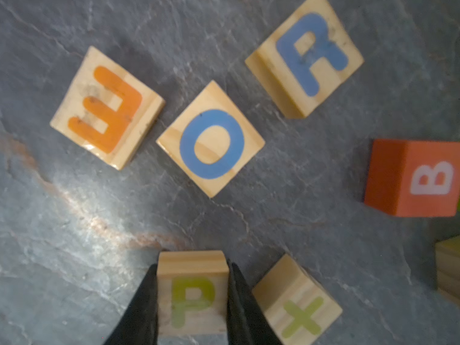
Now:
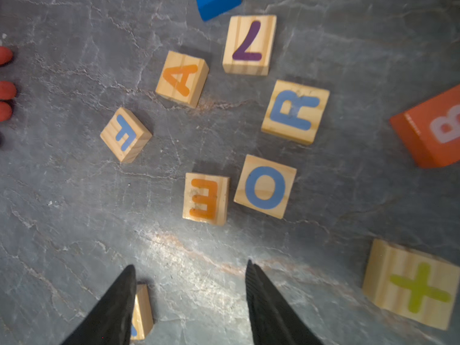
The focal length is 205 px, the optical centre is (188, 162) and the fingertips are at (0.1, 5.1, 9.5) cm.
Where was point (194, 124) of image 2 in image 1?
out of view
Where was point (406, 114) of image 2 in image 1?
[408, 144]
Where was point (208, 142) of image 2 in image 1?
[157, 24]
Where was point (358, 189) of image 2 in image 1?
[302, 198]
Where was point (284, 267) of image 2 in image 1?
[178, 250]
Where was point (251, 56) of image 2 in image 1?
out of view
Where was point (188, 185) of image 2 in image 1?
[86, 71]
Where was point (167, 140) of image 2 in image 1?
out of view
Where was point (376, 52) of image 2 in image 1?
[414, 53]
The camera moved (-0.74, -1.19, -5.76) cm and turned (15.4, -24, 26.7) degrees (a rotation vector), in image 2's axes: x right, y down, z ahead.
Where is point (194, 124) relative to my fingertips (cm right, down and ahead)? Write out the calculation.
Match in image 1: out of view, so can't triangulate
Estimated depth ≈ 15.3 cm
Right of the camera ≈ 0.5 cm
Down from the camera ≈ -2.6 cm
Offset = (right, down, depth) - fingertips = (0.5, -2.6, 15.3) - (0.1, 5.1, 9.5) = (0.4, -7.7, 5.8) cm
Between the fingers? no
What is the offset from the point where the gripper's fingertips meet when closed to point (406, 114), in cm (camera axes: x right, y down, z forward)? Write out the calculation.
Match in image 1: (408, 144)
Lens distortion: small
With the camera's turn undone = (408, 144) rotated by (-15.4, 24, -26.7) degrees = (658, 0)
Disparity in x = 658 - 406 = 252 px
Pixels from centre = 658 - 188 = 470 px
Depth = (focal length · move right - pixels from centre · move ahead) / disparity = (205 · (-0.74) - 470 · (-5.76)) / 252 = (-151.7 - (-2707.2)) / 252 = 2555.5 / 252 = 10.1 cm
Right of the camera ≈ 10.8 cm
Down from the camera ≈ -2.2 cm
Offset = (right, down, depth) - fingertips = (10.8, -2.2, 10.1) - (0.1, 5.1, 9.5) = (10.7, -7.3, 0.6) cm
Between the fingers? no
